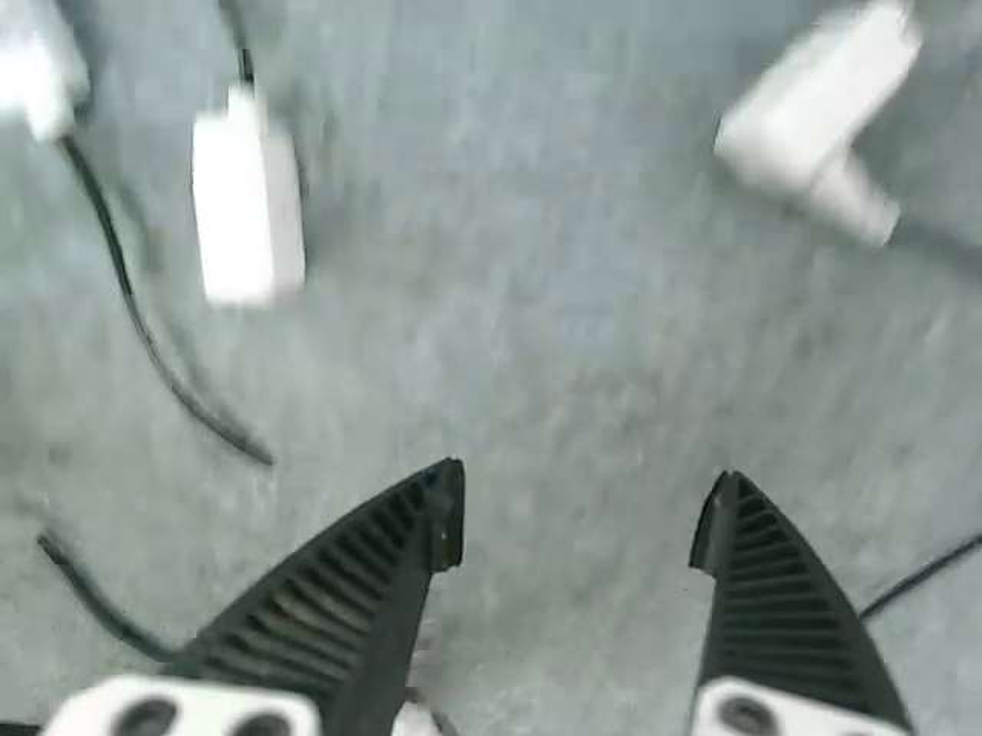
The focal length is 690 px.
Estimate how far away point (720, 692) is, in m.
0.074
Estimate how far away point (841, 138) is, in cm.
19.8
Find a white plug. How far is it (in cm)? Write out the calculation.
Location: (243, 177)
Edge pixels: (194, 200), (297, 190)
Size in the image = sqrt((297 - 194)^2 + (200 - 190)^2) = 103 px
Physical size: about 2.9 cm
Depth = focal length * physical size / size in the image = 690 * 2.9 / 103 = 19.4 cm
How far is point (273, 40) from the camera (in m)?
0.212
